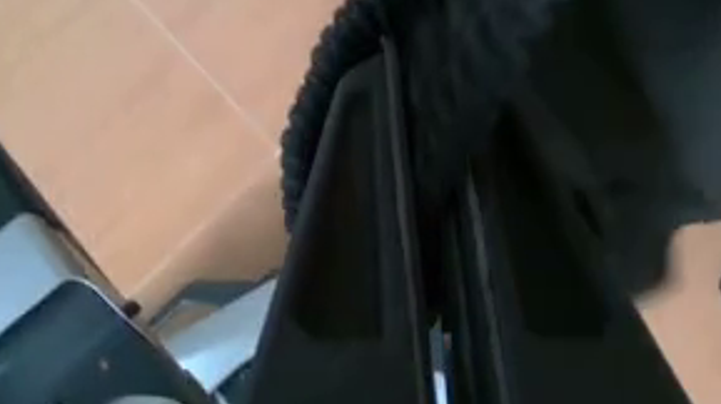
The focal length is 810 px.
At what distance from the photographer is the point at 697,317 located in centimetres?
123.8

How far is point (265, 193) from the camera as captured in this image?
138.0cm

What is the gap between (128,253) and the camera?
1.398 m

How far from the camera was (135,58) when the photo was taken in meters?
1.468

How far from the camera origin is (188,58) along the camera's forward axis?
4.770 ft

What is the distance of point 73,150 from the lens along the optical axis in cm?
144.6

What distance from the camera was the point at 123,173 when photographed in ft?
4.677

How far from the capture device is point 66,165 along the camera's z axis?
4.731 feet

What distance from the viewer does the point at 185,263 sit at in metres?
1.380

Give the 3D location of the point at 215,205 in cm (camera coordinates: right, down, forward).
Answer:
(-24.5, 0.5, 139.2)

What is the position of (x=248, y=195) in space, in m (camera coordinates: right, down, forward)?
(-0.189, -0.012, 1.388)

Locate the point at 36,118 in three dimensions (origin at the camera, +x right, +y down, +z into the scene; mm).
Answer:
(-588, -152, 1470)
